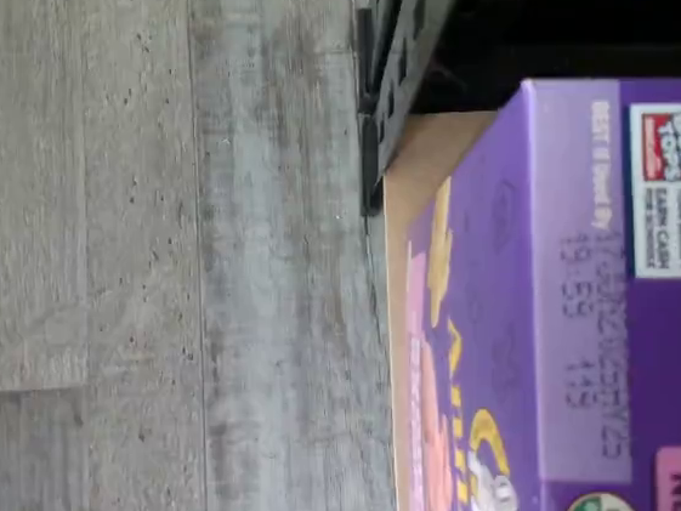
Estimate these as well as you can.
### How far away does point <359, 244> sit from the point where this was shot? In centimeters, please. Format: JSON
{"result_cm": 37.9}

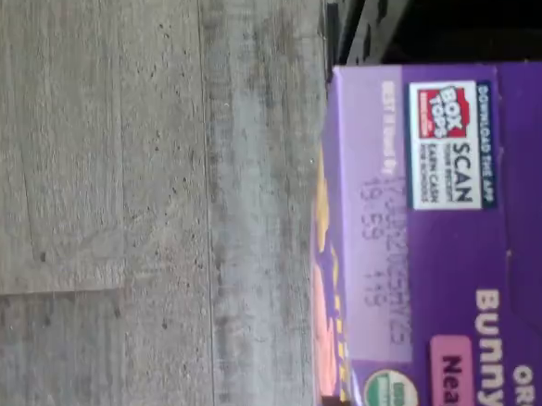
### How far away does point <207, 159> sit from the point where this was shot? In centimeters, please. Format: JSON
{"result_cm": 38.4}

